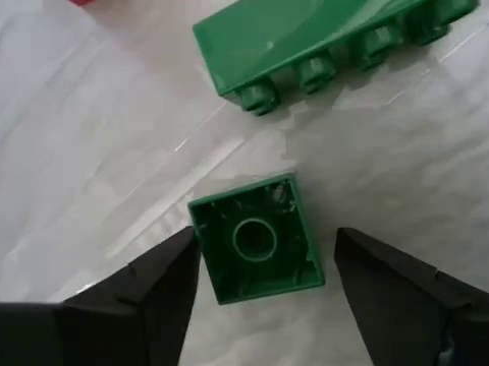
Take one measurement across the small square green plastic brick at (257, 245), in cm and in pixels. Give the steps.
Actual size ≈ 3.4 cm
Edge pixels: (241, 188), (272, 294)
Apparent size = √((272 − 241)² + (294 − 188)²) = 110 px
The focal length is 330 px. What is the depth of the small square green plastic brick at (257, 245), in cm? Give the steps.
Depth = focal length × actual size ÷ apparent size = 330 × 3.4 ÷ 110 = 10.2 cm
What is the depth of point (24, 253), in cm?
15.7
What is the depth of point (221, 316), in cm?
13.2
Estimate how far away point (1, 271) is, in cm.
16.2
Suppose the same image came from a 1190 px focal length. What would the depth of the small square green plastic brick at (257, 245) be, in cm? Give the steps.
Depth = focal length × actual size ÷ apparent size = 1190 × 3.4 ÷ 110 = 36.8 cm
